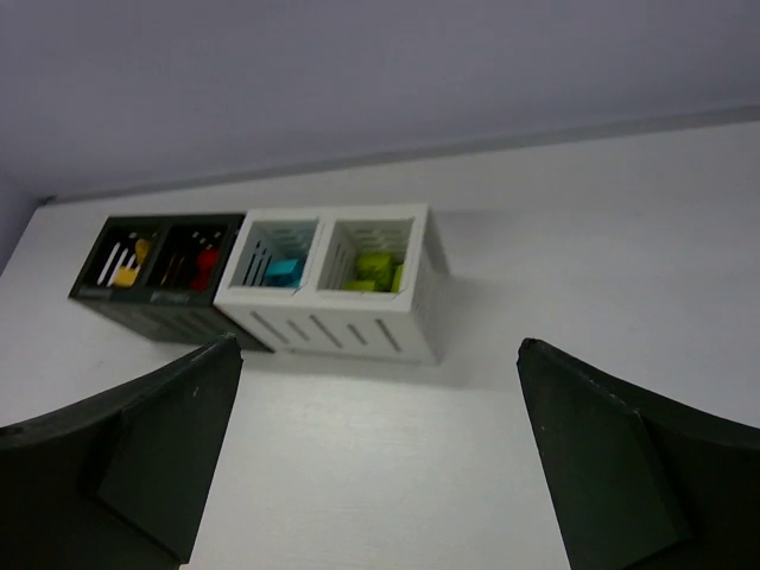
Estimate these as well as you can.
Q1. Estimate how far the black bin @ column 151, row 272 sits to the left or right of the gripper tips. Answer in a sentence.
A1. Relative to the jaws, the side-to-side position of the black bin @ column 151, row 272 is 23.0 cm left.

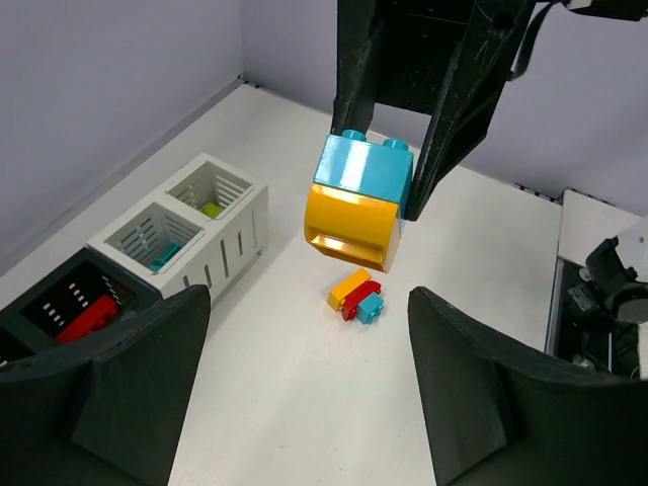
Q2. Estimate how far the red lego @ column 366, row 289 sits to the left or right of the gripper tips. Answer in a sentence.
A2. Relative to the jaws, the side-to-side position of the red lego @ column 366, row 289 is 6.7 cm right.

